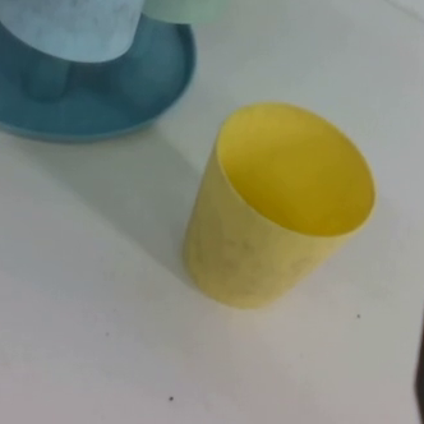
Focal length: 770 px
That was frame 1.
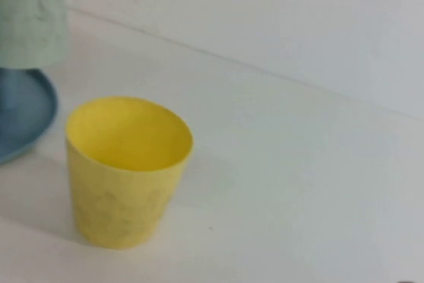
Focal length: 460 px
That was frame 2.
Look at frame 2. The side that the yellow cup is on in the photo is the left.
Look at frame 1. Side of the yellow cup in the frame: right.
